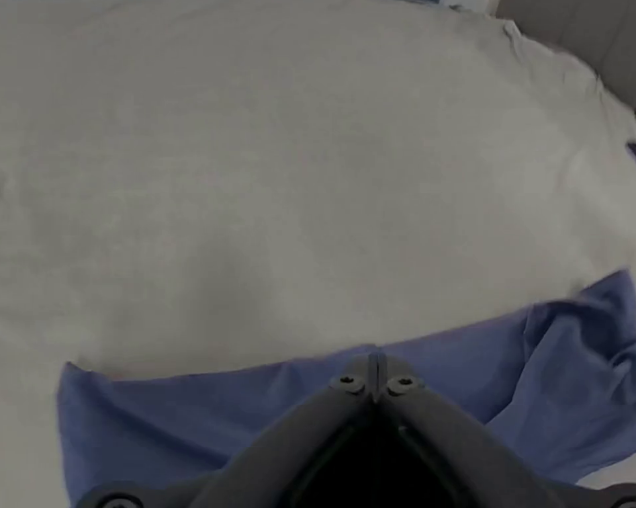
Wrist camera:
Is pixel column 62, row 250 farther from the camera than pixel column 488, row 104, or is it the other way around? pixel column 488, row 104
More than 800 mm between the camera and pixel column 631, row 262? no
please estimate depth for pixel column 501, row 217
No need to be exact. 357 mm
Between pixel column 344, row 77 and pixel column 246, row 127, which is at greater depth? pixel column 344, row 77
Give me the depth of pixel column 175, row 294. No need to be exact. 255 mm
